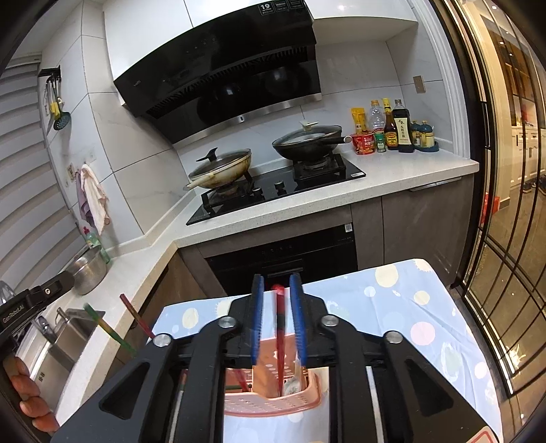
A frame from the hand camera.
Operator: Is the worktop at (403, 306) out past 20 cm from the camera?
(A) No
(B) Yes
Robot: (B)
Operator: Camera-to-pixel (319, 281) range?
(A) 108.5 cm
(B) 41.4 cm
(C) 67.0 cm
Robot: (B)
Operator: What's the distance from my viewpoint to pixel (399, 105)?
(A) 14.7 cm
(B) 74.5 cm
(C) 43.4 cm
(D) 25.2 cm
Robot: (B)
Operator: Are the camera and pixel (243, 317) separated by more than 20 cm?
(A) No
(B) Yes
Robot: (A)
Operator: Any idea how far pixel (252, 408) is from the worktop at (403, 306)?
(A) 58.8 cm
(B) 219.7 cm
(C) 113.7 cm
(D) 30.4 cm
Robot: (D)
